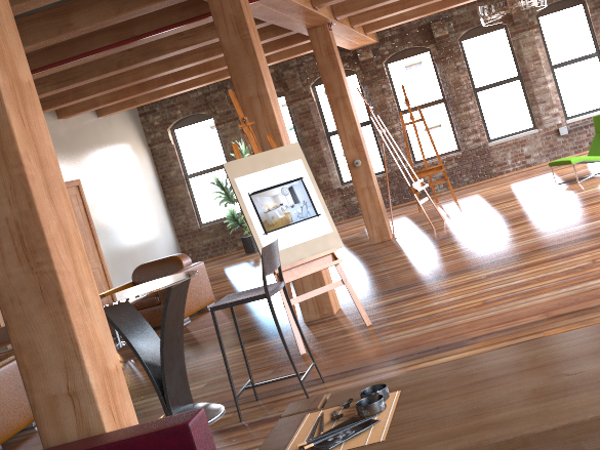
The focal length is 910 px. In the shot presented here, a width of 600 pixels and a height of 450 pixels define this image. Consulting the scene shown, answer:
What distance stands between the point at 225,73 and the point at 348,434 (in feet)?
43.3

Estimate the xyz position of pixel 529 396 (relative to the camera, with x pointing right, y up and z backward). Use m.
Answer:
(0.69, -0.51, -2.72)

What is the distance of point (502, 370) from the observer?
3.06m

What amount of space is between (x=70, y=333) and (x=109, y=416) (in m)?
0.39

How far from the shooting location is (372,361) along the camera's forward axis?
6098 mm

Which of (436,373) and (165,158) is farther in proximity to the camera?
(165,158)

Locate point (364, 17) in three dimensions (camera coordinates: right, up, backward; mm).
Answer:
(972, 3132, -13538)

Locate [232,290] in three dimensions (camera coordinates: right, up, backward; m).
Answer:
(-0.89, -0.86, -12.29)

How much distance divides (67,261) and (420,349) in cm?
282

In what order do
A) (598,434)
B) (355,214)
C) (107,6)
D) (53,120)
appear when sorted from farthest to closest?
(355,214) → (53,120) → (107,6) → (598,434)

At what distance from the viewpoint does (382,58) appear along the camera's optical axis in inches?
664

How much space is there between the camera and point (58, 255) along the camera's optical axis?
3.87 metres

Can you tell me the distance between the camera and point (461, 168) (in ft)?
55.3

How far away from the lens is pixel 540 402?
104 inches

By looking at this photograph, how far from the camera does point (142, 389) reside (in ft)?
25.1

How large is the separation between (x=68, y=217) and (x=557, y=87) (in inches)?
548

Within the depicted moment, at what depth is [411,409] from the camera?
2.97 meters

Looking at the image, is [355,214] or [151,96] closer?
[151,96]

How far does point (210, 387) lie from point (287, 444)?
3.91m

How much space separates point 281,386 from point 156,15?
4.99 m

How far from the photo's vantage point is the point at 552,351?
10.2 feet

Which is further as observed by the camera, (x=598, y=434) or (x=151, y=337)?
(x=151, y=337)

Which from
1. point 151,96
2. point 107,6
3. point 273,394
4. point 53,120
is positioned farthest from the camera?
point 151,96
